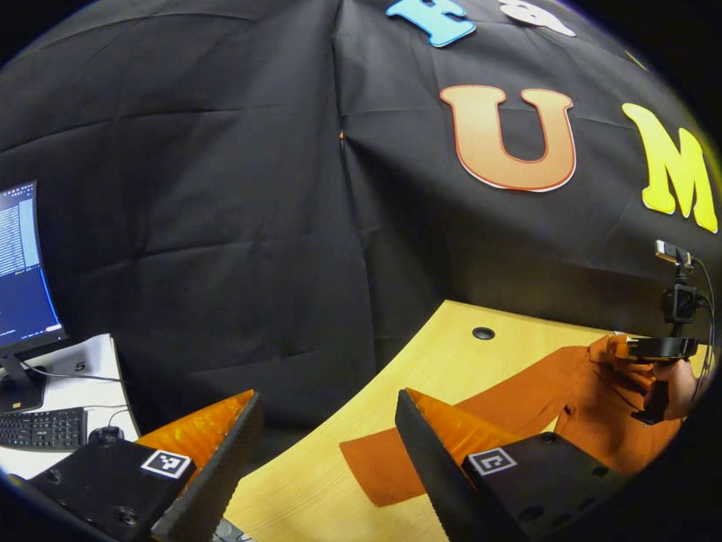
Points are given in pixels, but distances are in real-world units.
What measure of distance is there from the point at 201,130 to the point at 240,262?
0.385 m

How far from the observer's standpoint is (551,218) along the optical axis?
19.11 inches

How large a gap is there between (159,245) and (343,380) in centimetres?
65.1

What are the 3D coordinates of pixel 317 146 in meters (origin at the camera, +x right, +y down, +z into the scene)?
(-0.104, -0.364, 0.640)

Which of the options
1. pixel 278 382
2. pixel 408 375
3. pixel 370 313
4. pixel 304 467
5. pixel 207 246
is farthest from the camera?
pixel 370 313

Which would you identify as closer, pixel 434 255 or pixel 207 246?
pixel 207 246

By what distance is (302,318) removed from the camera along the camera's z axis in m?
0.685

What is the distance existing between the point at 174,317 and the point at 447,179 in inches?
28.85

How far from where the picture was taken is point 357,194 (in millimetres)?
707

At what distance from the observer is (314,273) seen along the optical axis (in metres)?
0.685

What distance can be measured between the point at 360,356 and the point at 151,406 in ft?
2.094

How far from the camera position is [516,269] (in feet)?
1.914

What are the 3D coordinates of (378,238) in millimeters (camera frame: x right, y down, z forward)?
(49, -100, 743)

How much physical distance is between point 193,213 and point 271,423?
69.0cm

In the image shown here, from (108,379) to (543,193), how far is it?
99.2 centimetres

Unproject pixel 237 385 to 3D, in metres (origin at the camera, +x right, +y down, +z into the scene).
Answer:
(-0.320, 0.341, 0.620)

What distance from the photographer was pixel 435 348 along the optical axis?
0.528 meters

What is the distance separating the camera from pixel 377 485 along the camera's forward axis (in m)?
0.234

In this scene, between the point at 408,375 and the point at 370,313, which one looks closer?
the point at 408,375

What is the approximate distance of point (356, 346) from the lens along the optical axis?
76.7 centimetres

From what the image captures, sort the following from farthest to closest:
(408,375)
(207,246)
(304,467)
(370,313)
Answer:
(370,313), (207,246), (408,375), (304,467)

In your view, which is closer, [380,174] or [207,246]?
[207,246]

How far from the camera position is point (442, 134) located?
565 millimetres
